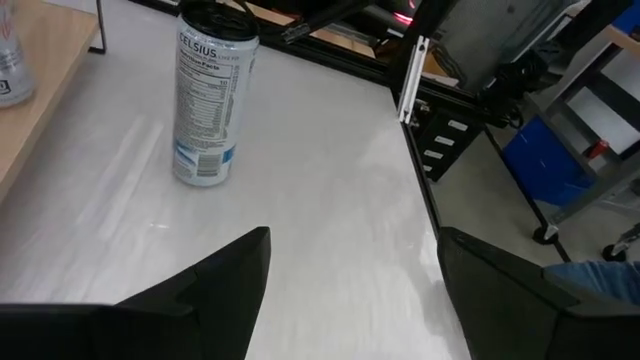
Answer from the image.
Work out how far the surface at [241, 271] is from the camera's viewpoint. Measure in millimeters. Roughly 77 mm
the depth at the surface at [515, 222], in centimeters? Roughly 186.5 cm
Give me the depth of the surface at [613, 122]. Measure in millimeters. Roughly 2209 mm
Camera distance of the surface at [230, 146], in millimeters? Roughly 288 mm
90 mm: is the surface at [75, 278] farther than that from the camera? Yes
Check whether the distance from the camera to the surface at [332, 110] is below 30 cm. No
